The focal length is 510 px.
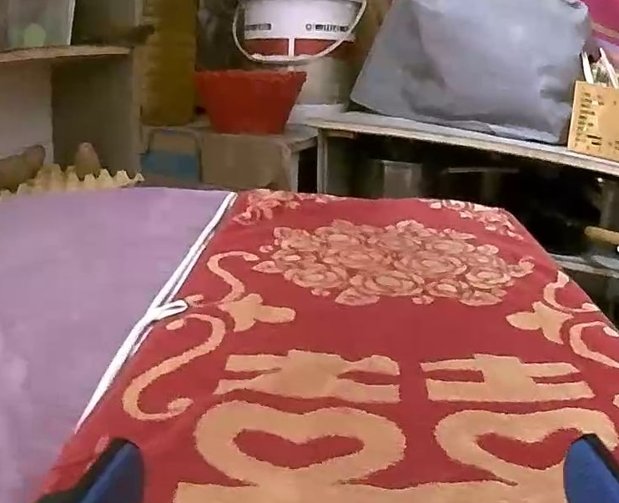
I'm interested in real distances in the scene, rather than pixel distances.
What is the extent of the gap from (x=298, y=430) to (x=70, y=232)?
38.3 cm

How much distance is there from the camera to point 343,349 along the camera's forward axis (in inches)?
12.22

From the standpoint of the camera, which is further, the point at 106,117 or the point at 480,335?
the point at 106,117

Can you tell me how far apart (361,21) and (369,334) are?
103.4 cm

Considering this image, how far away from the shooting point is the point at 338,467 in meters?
0.21

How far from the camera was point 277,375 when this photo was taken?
0.28 m

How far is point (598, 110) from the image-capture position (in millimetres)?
772

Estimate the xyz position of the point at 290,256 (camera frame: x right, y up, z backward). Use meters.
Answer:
(-0.017, -0.004, -0.456)

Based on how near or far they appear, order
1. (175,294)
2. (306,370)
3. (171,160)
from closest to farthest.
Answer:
1. (306,370)
2. (175,294)
3. (171,160)

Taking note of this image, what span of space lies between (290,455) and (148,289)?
212mm

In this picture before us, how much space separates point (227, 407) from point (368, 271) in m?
0.21

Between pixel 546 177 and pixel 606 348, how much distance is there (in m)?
0.82

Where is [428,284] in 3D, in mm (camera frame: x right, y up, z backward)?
(95, -26, -403)

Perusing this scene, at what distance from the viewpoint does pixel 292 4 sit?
3.477 ft

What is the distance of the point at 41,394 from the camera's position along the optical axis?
254 mm

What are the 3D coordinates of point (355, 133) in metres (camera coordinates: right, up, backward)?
(0.083, 0.217, -0.930)

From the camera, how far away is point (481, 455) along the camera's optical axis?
8.54 inches

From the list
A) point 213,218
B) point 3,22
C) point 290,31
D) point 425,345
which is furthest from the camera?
point 290,31

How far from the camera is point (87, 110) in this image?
99.9 cm

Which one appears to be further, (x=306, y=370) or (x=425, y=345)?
(x=425, y=345)

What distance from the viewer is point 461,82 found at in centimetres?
92.8

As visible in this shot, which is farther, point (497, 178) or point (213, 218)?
point (497, 178)

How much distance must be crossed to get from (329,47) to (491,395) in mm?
1003
